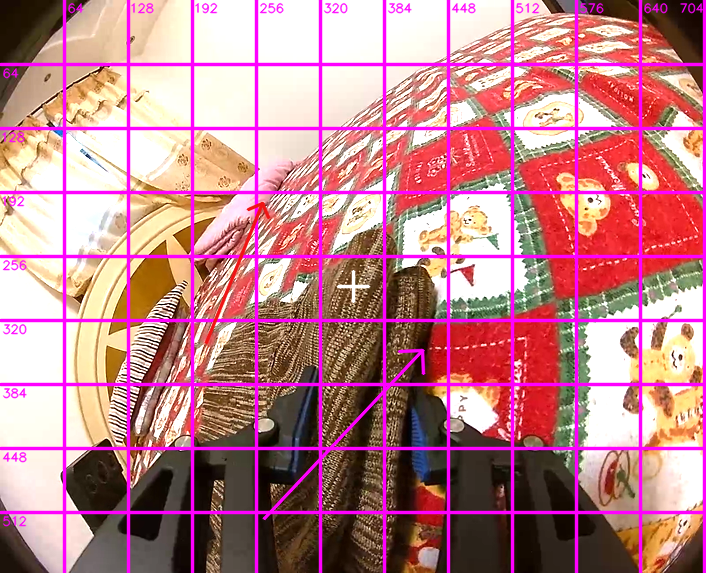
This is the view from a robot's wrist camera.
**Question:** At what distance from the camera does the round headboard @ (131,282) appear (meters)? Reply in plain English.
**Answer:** The round headboard @ (131,282) is at a depth of 0.944 meters.

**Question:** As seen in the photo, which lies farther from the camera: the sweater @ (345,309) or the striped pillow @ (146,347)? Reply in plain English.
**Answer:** Out of the sweater @ (345,309) and the striped pillow @ (146,347), the one further from the camera is the striped pillow.

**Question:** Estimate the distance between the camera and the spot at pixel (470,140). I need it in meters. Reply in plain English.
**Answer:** The depth at the spot at pixel (470,140) is 0.170 meters.

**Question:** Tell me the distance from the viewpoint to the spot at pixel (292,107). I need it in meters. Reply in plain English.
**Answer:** In camera coordinates, the spot at pixel (292,107) has a depth of 1.435 meters.

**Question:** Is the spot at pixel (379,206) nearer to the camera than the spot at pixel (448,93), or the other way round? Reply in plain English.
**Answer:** Of the spot at pixel (448,93) and the spot at pixel (379,206), the lower depth value goes to the spot at pixel (379,206).

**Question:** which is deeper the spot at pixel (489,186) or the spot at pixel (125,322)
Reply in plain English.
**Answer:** Out of the spot at pixel (489,186) and the spot at pixel (125,322), the one further from the camera is the spot at pixel (125,322).

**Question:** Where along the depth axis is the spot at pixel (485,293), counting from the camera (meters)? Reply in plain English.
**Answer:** Looking through the camera, the spot at pixel (485,293) is about 0.101 meters away.

